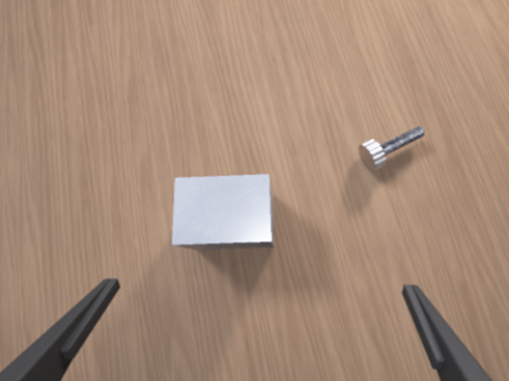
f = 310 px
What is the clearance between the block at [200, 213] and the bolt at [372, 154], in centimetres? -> ~6.1 centimetres
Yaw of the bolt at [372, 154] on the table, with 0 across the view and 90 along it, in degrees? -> ~26°
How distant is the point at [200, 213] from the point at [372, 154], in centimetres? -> ~10.3 centimetres
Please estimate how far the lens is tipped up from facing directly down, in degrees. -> ~16°
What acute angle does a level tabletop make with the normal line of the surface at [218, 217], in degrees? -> ~90°
